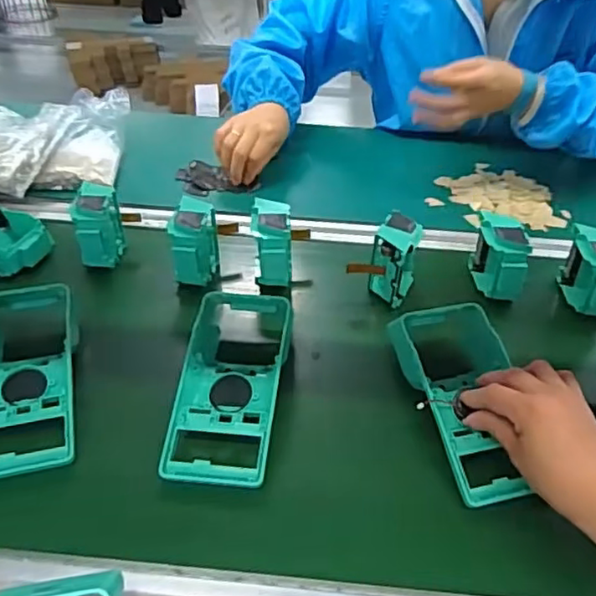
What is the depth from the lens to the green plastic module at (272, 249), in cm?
65.2
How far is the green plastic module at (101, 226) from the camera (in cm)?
66.4
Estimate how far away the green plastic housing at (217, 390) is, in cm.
51.0
